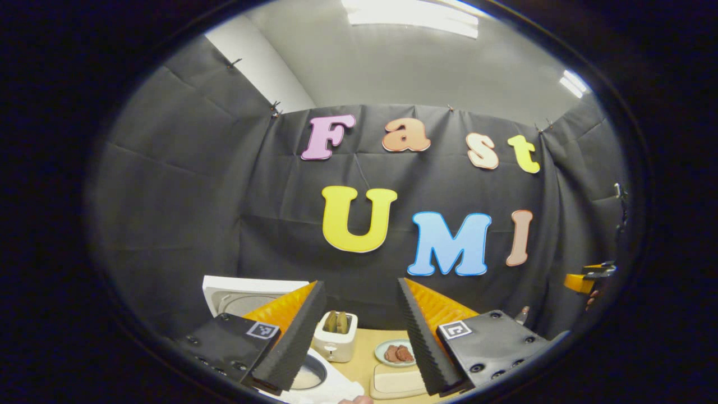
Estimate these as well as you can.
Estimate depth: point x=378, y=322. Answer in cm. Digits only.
70.5

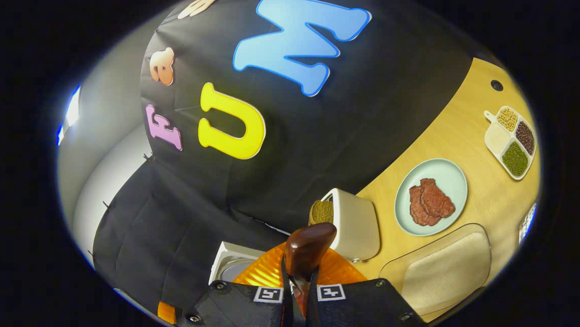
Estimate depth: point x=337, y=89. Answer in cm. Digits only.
34.8

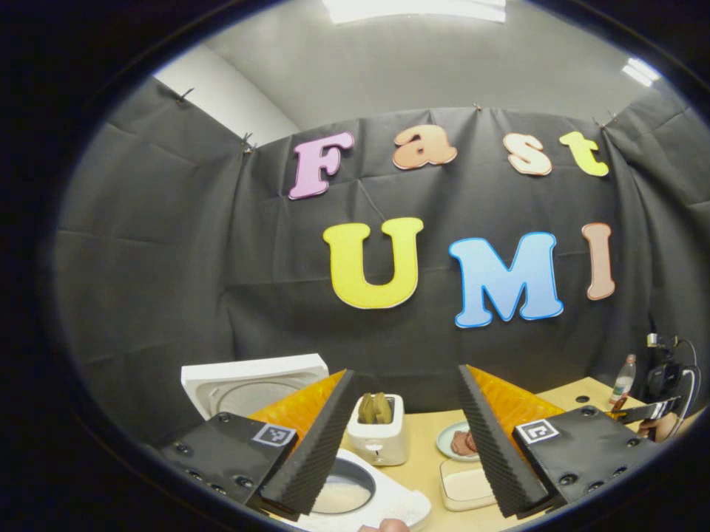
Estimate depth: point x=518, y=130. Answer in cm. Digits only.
64.8

